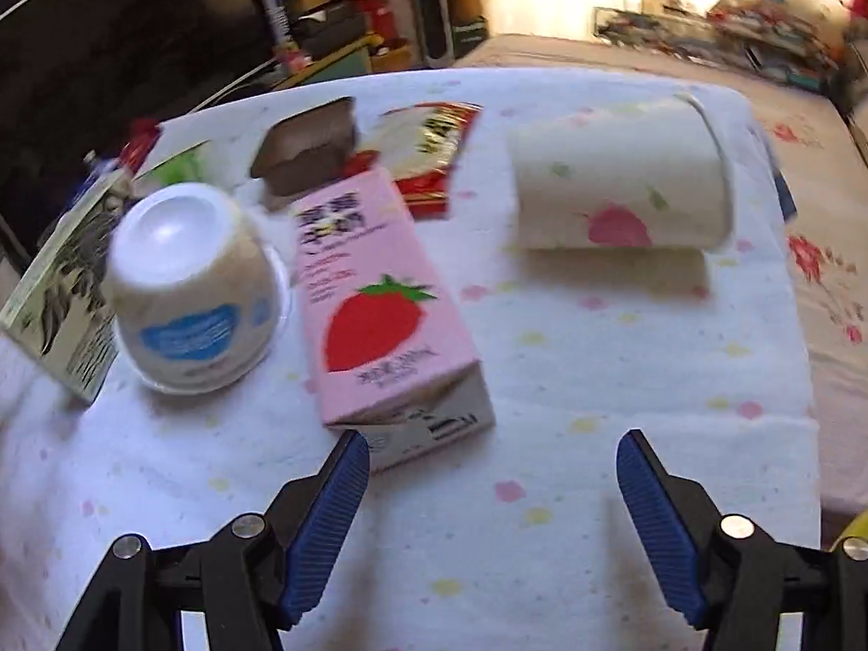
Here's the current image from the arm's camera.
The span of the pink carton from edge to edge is 4.8 centimeters.
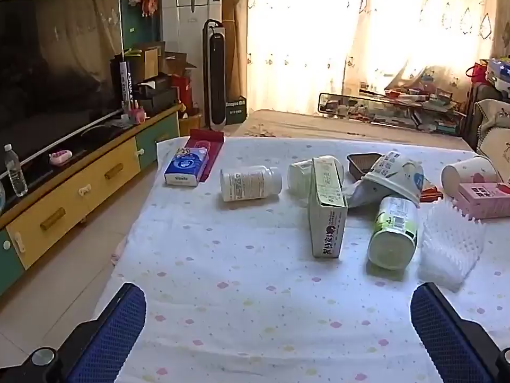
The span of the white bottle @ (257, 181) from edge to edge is 4.6 centimeters.
